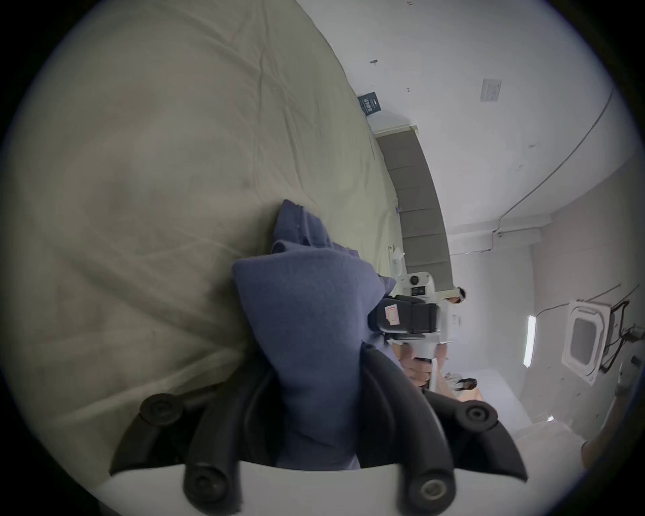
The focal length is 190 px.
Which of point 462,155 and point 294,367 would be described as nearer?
point 294,367

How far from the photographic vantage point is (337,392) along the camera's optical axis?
0.225ft

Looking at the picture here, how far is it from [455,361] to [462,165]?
2.910 m

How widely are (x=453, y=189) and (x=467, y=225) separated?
0.870m

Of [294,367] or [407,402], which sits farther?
[294,367]

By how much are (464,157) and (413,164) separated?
0.998 meters

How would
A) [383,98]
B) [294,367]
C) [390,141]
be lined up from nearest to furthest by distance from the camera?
[294,367]
[383,98]
[390,141]

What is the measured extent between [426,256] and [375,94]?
3.377 ft

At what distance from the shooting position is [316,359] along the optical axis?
2.83 inches

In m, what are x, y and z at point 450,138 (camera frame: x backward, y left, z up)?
(-1.179, -1.097, 1.032)

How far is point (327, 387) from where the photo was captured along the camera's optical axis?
6.9 cm

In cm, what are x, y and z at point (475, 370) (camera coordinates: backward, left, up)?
(-217.3, -258.1, -188.6)

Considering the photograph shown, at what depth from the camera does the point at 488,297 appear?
2301 mm

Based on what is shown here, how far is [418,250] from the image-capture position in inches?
38.96

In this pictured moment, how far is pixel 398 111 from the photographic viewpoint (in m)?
0.980

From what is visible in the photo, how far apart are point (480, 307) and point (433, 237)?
2544 millimetres

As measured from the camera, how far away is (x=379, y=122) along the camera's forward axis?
1.093 m

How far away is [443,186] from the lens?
190.2 cm

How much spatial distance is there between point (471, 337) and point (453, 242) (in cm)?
160.1

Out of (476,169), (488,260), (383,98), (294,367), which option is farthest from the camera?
(488,260)

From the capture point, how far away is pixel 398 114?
1006 mm

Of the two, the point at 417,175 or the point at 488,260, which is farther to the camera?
the point at 488,260

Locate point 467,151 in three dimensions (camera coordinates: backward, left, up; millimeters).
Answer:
(-1285, -1391, 1034)
